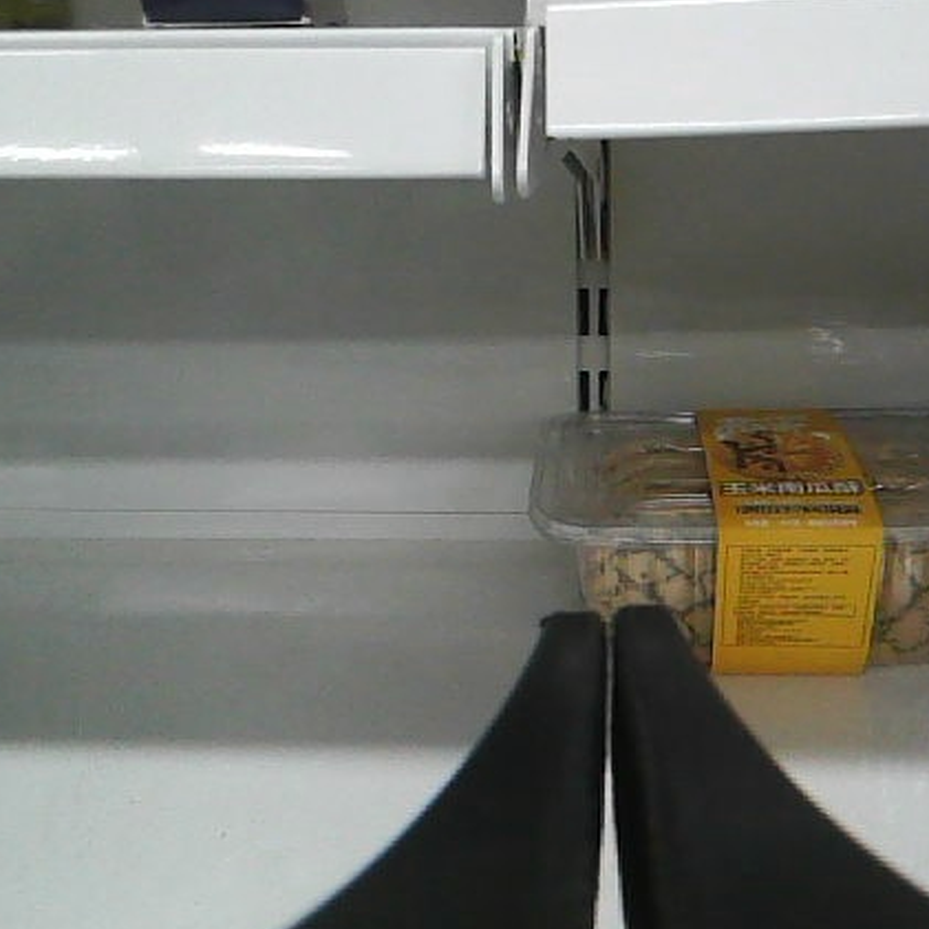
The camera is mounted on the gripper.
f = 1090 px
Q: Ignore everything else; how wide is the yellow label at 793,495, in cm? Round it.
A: 7 centimeters
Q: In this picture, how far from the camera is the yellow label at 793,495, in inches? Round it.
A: 19 inches
